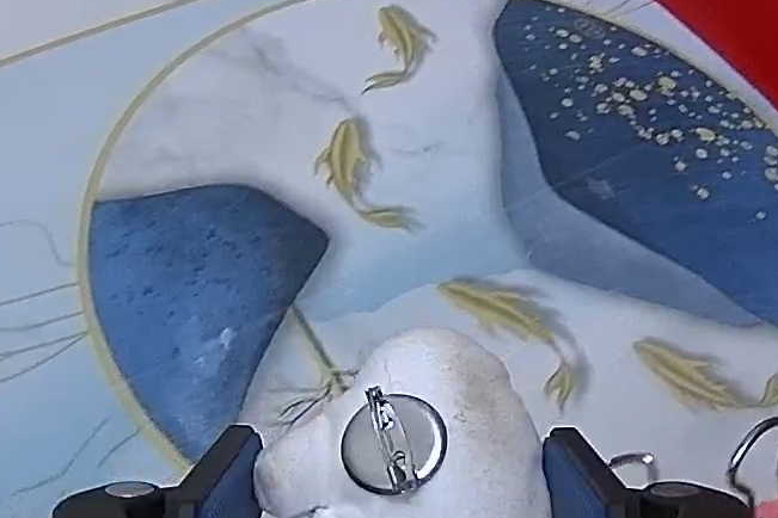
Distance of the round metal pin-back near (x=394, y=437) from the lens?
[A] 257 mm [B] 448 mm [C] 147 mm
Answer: C
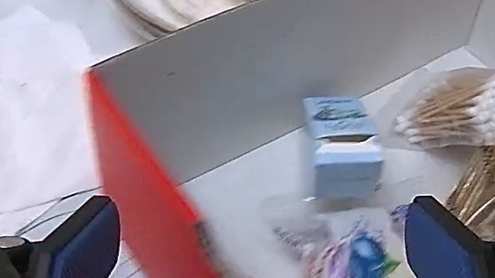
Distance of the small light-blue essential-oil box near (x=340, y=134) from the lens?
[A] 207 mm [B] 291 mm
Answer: B
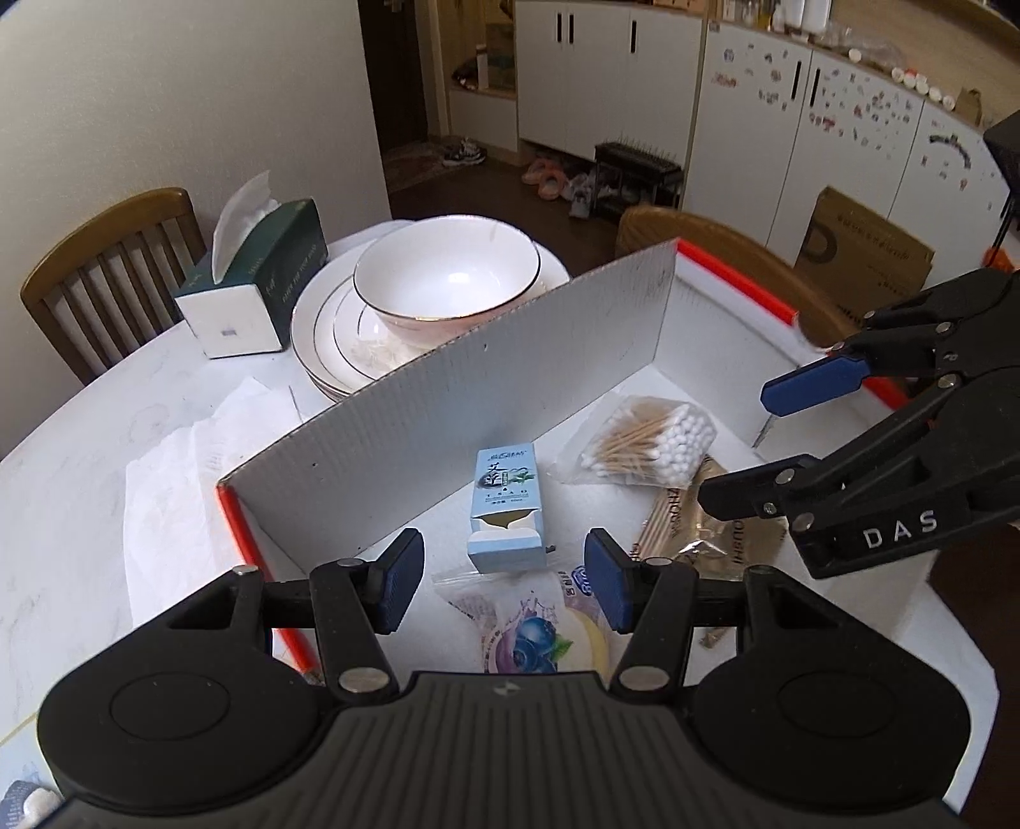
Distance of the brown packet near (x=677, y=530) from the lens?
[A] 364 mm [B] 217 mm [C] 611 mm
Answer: B
